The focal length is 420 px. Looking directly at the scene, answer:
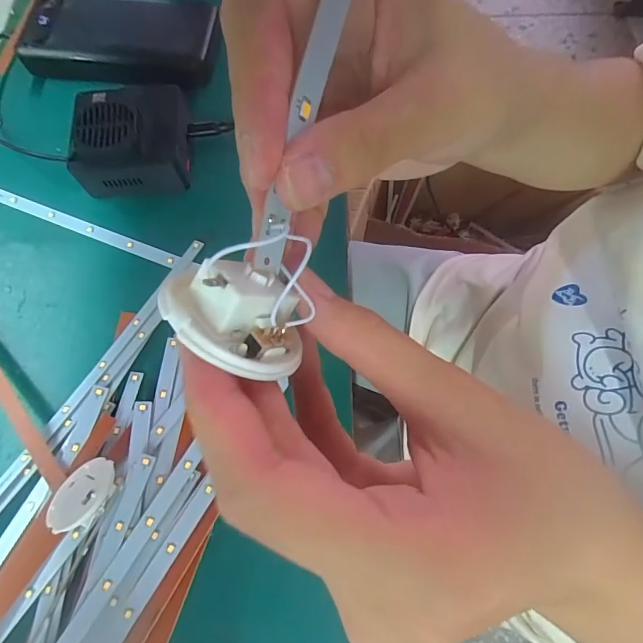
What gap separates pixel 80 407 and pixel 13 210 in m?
0.163

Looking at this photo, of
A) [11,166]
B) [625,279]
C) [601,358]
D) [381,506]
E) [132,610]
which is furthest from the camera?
[11,166]

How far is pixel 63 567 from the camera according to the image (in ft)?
0.747

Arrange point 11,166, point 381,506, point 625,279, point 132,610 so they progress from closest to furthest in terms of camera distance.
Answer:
point 381,506 < point 132,610 < point 625,279 < point 11,166

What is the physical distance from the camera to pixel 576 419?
0.917ft

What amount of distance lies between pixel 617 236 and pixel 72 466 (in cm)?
34.6

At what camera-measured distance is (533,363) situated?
0.311m

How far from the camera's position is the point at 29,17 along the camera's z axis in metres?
0.342

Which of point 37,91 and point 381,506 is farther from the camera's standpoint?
point 37,91

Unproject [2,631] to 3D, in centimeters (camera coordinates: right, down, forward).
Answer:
(-16.1, 15.7, 21.8)

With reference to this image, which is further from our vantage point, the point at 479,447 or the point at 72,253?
the point at 72,253

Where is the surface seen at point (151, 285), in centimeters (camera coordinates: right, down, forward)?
(-11.9, -2.5, 29.6)

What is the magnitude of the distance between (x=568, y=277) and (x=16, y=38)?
48.2cm

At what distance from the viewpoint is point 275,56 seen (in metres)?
0.094

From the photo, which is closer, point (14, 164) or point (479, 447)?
point (479, 447)

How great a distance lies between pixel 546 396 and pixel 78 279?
0.337 metres

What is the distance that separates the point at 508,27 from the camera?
1.372 m

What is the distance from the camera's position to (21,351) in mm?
282

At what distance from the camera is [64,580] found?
0.733ft

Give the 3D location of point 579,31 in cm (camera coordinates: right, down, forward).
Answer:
(80.5, -90.4, 130.2)

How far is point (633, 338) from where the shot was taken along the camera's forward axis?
24.0 cm

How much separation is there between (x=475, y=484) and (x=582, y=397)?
0.779 feet

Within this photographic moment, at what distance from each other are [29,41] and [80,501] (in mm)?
351
